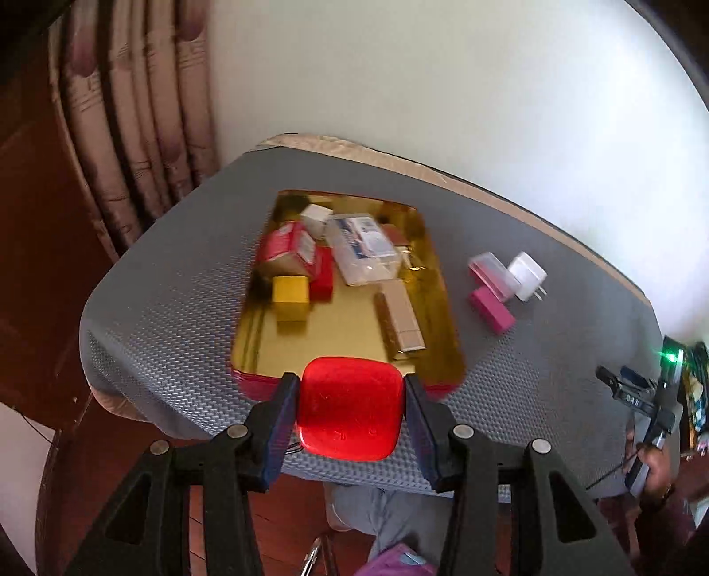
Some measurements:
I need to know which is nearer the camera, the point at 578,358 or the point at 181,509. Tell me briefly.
The point at 181,509, it seems.
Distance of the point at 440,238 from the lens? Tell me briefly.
Depth: 0.377 m.
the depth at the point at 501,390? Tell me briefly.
0.248 m from the camera.
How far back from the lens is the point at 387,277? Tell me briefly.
The depth is 0.285 m.
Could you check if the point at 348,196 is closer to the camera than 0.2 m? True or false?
false
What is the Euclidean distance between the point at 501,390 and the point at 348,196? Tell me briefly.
I'd say 0.288 m.
